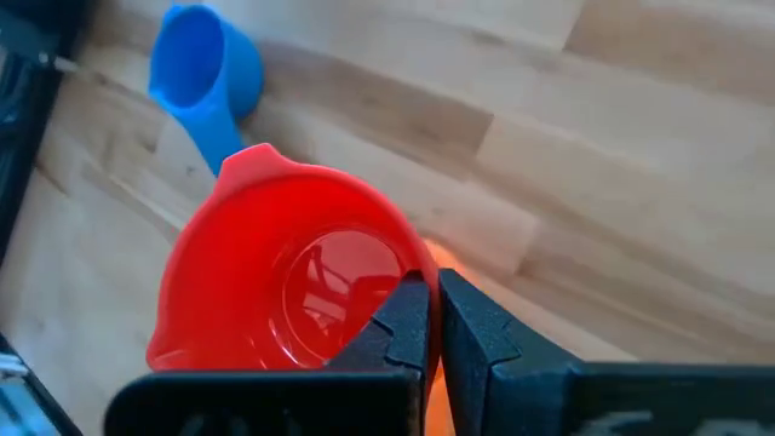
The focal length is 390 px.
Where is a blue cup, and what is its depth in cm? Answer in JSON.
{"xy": [224, 85], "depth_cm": 25.8}
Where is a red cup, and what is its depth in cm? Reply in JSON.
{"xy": [297, 250], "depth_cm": 14.2}
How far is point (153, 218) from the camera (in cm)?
34.7
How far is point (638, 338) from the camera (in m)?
0.195
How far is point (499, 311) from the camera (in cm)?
7.9
